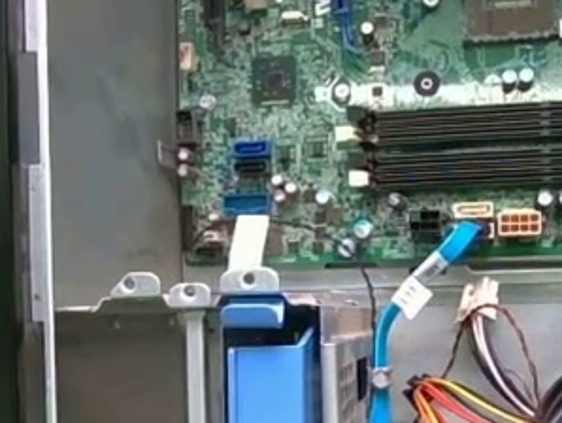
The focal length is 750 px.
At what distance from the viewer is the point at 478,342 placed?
0.317 meters

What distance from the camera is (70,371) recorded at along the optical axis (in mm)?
268

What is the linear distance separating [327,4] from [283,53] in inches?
1.20

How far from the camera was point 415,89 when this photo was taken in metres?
0.351

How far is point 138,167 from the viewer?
340mm

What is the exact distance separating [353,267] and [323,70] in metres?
0.094

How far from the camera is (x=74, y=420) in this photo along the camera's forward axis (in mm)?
269

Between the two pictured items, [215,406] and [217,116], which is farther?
[217,116]

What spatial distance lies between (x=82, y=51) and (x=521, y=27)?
189 millimetres

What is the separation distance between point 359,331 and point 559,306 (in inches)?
4.69

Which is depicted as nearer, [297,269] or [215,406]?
[215,406]

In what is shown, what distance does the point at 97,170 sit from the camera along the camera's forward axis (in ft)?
1.010

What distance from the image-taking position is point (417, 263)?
34.7 cm

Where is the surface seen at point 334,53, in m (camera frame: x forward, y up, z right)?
(0.363, 0.073, 0.026)

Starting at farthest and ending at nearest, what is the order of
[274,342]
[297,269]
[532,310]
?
[297,269], [532,310], [274,342]

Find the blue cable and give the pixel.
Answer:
(381,418)

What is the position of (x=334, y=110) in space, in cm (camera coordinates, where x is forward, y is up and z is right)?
(36.0, 4.7, 2.6)

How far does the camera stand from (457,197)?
1.115 feet
